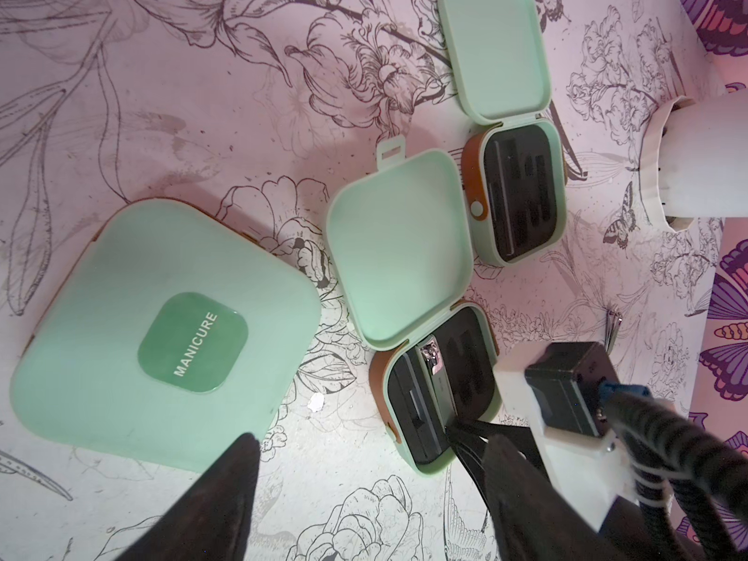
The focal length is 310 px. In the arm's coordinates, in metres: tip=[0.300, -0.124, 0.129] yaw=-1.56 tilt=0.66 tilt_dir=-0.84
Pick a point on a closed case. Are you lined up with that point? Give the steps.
Closed case: pixel (165, 340)
Where the gripper would land if lowered vertically: (292, 367)
Offset right in the image ≈ -0.058 m
Offset up in the image ≈ 0.021 m
Image right, in the arm's axes = (cos(yaw), sin(yaw)) = (cos(-1.56), sin(-1.56)) = (0.011, -1.000)
Image up, in the arm's axes = (-sin(yaw), cos(yaw)) = (1.000, 0.011)
Move = offset right × image right + offset up × image up = -0.058 × (0.011, -1.000) + 0.021 × (1.000, 0.011) = (0.020, 0.058) m
Goal = tip + move = (0.300, -0.124) + (0.020, 0.058) = (0.320, -0.066) m
Length of the move = √(0.020² + 0.058²) = 0.061 m
Lined up (within 0.02 m)? 0.061 ≥ 0.02, so no
